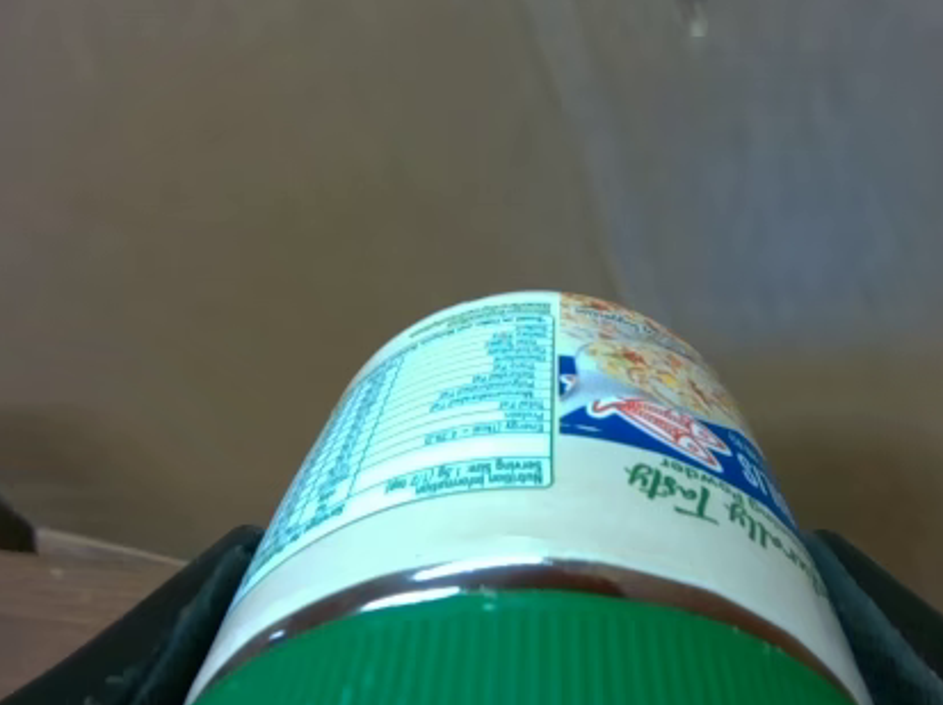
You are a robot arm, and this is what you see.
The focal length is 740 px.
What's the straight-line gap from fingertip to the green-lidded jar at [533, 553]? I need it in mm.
32 millimetres
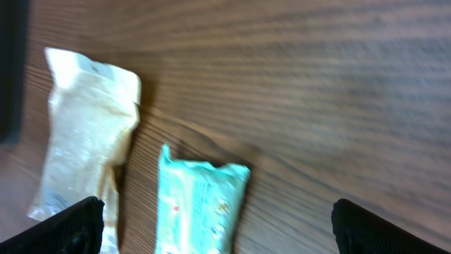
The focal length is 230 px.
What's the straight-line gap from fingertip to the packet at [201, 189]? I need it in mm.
83 millimetres
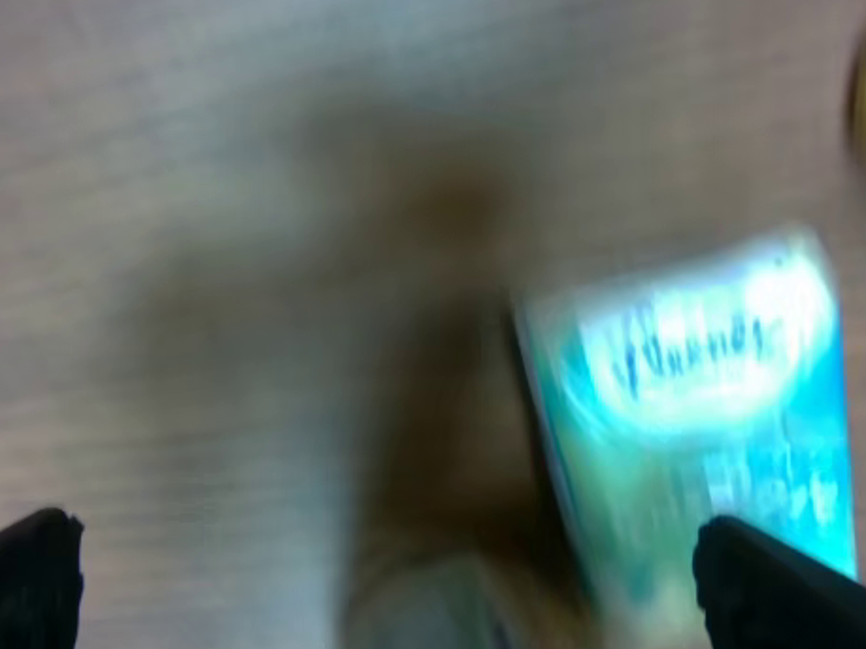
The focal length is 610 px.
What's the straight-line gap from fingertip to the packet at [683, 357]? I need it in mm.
59 millimetres
